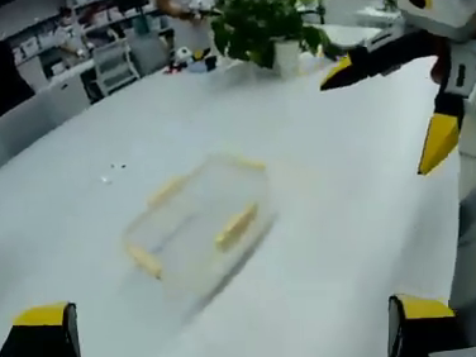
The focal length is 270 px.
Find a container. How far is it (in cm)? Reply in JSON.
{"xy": [204, 223], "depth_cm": 36.9}
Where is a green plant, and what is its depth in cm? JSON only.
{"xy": [248, 23], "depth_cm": 66.7}
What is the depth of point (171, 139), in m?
0.58
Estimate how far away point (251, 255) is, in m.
0.31
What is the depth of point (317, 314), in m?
0.24
